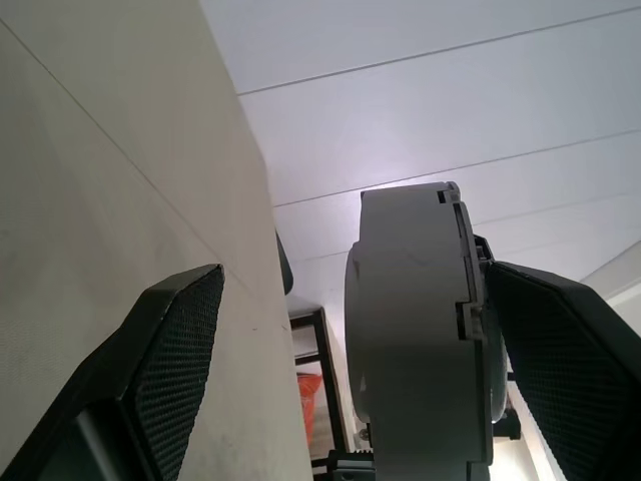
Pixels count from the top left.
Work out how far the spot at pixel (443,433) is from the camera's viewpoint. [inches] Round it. Depth: 3 inches.
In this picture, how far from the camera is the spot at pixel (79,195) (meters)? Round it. The spot at pixel (79,195) sits about 0.21 meters away.
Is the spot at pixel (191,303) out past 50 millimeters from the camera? Yes.
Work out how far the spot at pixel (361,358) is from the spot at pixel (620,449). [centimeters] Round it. They're about 5 centimeters apart.
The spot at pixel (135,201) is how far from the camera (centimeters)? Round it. Maybe 27 centimeters.
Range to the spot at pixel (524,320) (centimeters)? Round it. The depth is 8 centimeters.
